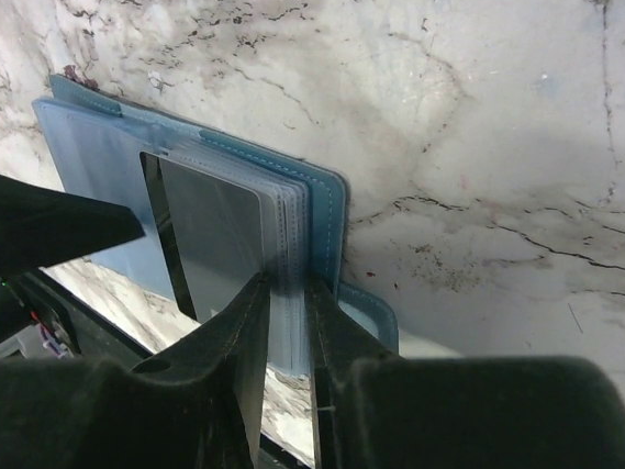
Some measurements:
How far back from the spot at pixel [369, 107] is the spot at pixel [122, 296] along the optical axis?
My estimate is 0.19 m.
Give me the range from the camera to the spot at pixel [390, 288].
0.14 m.
dist the spot at pixel [390, 288] to the spot at pixel [538, 130]?
0.07 m or so.
Which is further into the scene, the spot at pixel [593, 319] or the spot at pixel [71, 79]?
I think the spot at pixel [71, 79].
For this image, is the camera closer to the spot at pixel [227, 47] or not, when compared with the spot at pixel [538, 130]? Return a boolean.
false
